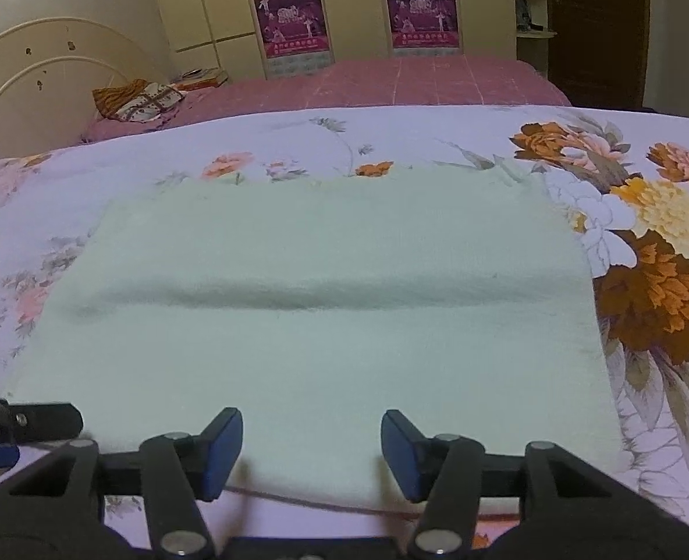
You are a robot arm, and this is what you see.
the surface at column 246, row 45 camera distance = 2.29 m
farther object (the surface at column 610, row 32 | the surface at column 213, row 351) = The surface at column 610, row 32
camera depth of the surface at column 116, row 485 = 0.08 m
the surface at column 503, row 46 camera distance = 2.17 m
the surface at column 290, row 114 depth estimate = 0.53 m
